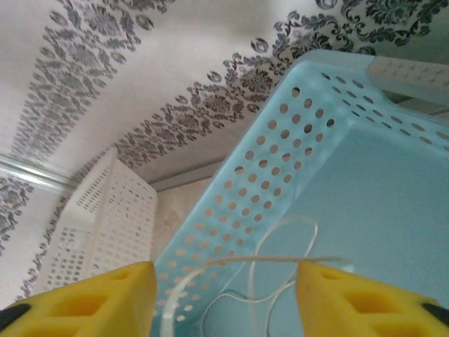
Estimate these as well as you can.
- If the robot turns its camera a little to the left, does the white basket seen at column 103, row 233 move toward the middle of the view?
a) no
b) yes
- b) yes
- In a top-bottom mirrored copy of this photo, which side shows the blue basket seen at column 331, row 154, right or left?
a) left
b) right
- b) right
